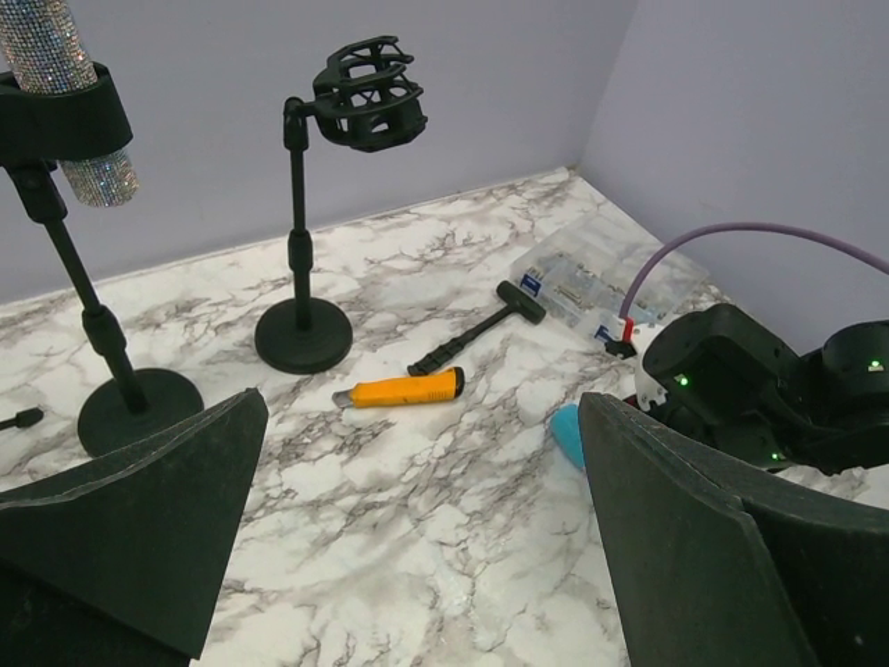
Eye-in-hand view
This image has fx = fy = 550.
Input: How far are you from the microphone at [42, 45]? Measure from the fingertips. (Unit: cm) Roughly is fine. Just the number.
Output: 31
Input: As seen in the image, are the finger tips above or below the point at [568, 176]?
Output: below
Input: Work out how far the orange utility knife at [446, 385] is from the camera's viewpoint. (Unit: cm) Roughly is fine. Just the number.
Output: 59
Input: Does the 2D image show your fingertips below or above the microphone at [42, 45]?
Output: below
